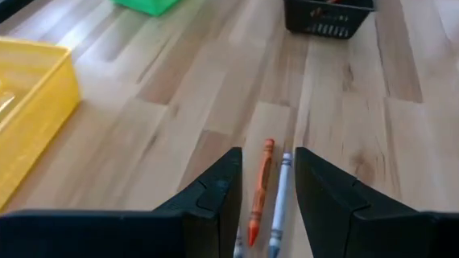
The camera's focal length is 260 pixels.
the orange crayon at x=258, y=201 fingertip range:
11.0cm
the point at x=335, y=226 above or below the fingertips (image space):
below
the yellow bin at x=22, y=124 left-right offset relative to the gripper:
left: 18.5cm
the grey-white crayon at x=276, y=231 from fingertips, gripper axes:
right: 1.1cm, then down: 9.2cm, then forward: 5.6cm
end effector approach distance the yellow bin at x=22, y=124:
8.8cm
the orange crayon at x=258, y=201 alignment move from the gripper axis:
left: 0.1cm, then down: 8.0cm
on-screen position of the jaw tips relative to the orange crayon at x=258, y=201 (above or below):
above
